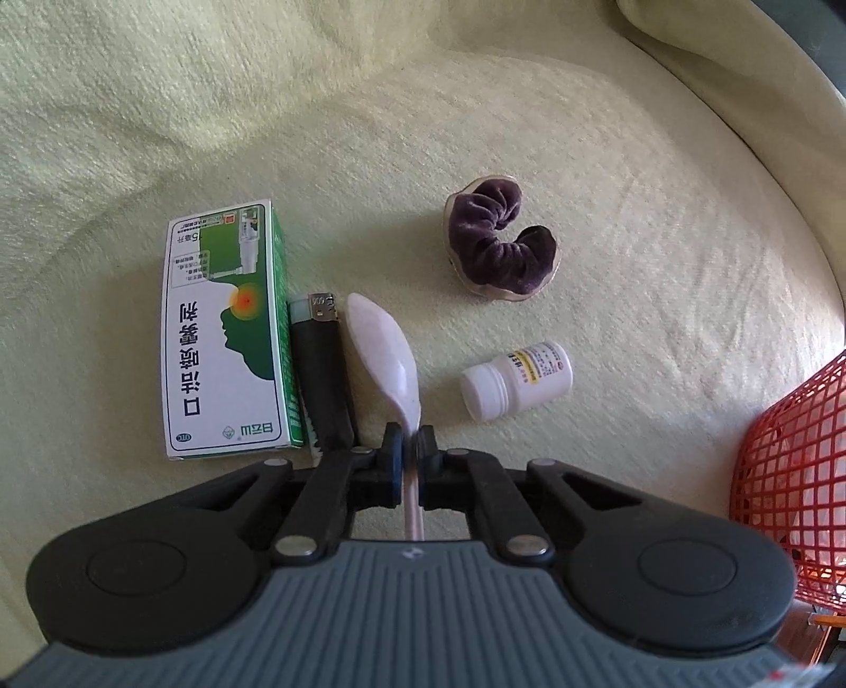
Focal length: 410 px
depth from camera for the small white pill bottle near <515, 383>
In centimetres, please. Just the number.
16
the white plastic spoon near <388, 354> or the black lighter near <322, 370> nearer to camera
white plastic spoon
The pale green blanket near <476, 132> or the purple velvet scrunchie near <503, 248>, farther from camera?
pale green blanket
